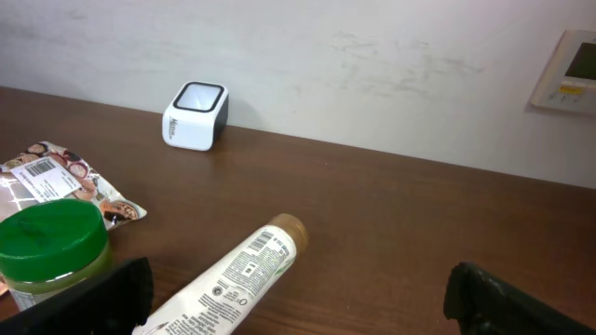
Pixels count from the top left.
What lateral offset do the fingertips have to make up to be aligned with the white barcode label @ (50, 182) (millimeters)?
277 millimeters to the left
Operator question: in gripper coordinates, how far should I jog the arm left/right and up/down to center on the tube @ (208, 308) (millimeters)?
68 millimeters to the left and 124 millimeters down
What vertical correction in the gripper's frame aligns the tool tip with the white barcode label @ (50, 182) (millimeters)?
85 millimeters down
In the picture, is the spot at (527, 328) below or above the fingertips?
below
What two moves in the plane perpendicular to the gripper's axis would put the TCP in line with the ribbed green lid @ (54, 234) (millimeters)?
175 millimeters to the left and 63 millimeters down
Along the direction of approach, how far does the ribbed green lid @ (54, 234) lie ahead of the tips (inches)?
4.1 inches
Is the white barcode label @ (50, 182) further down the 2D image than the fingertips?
no
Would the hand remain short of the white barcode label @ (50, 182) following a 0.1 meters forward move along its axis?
yes
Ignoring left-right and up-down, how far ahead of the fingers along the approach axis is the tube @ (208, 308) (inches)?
3.7 inches
